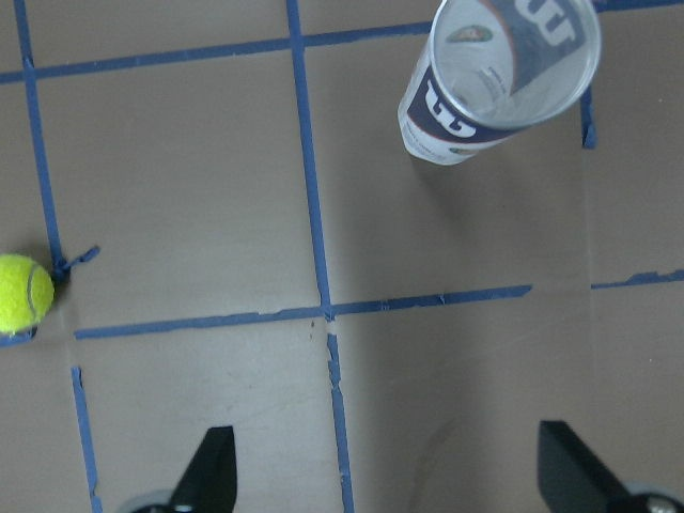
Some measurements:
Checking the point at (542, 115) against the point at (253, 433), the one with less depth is the point at (542, 115).
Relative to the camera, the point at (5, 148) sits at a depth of 44.4cm.
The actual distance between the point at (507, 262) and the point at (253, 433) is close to 28.1cm.
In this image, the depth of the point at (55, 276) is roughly 45.0cm.
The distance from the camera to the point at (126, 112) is 43.9cm.
